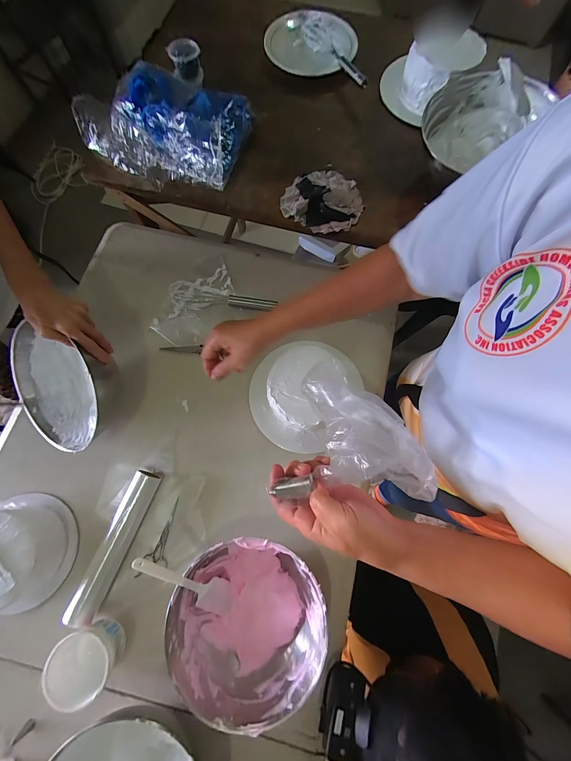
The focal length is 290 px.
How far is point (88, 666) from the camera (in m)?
0.42
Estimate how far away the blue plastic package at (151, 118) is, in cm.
58.2
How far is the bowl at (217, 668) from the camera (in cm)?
47.4
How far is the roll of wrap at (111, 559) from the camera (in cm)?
52.9
